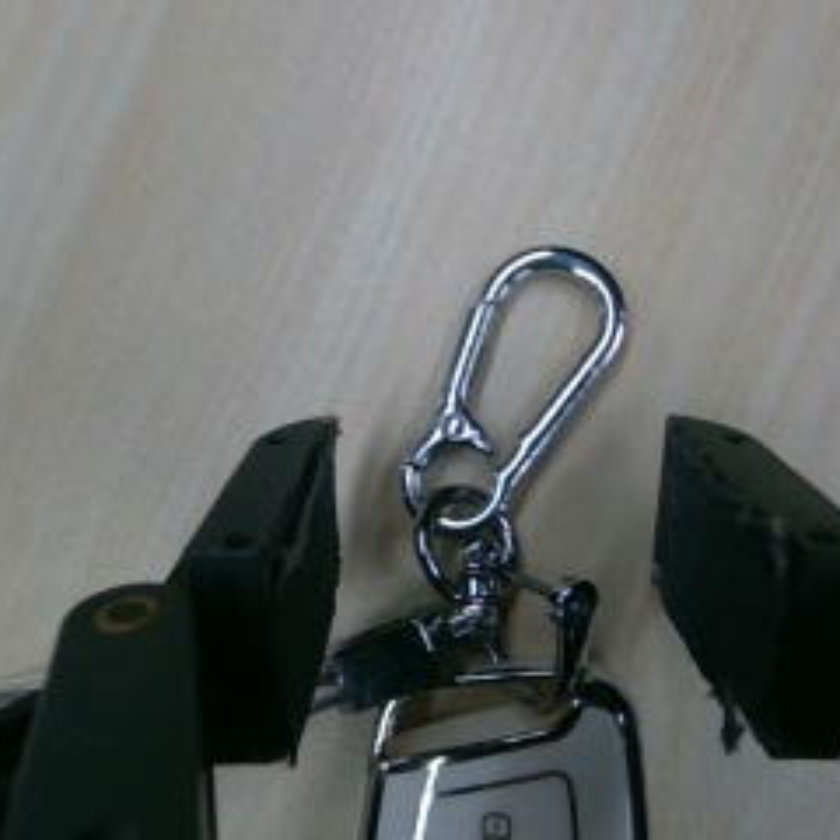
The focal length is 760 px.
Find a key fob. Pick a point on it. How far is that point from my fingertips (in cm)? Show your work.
Where the fingertips would meet: at (506, 470), depth: about 11.4 cm
Key fob: at (540, 782), depth: about 9.6 cm
Forward = object depth - fingertip depth = 9.6 - 11.4 = -1.8 cm
Right of the fingertips: about 0.3 cm
Down from the fingertips: about 3.8 cm
Distance = sqrt(forward^2 + right^2 + down^2) = sqrt((-1.8)^2 + 0.3^2 + 3.8^2) = 4.2 cm
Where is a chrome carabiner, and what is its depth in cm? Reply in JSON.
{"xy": [453, 432], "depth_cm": 11.4}
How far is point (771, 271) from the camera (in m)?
0.11
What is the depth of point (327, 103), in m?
0.12
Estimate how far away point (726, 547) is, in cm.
7.7
